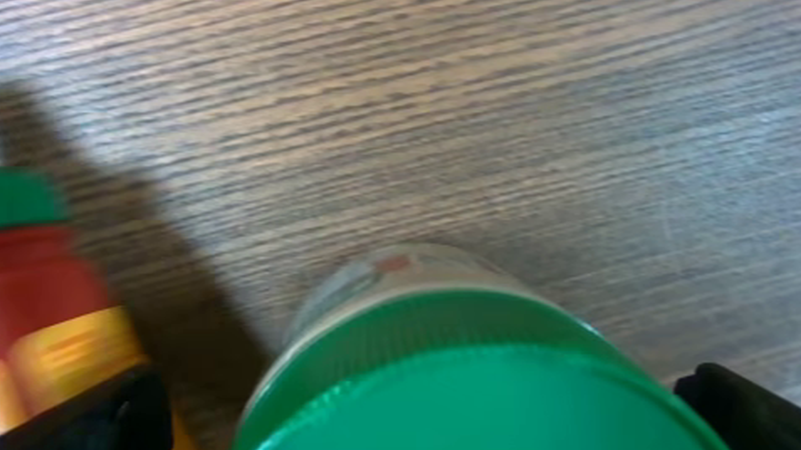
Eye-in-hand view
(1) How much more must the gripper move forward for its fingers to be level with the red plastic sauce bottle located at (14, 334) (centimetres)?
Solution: Something like 0.8 centimetres.
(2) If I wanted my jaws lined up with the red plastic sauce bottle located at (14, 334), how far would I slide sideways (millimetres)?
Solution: Should be 76 millimetres to the left.
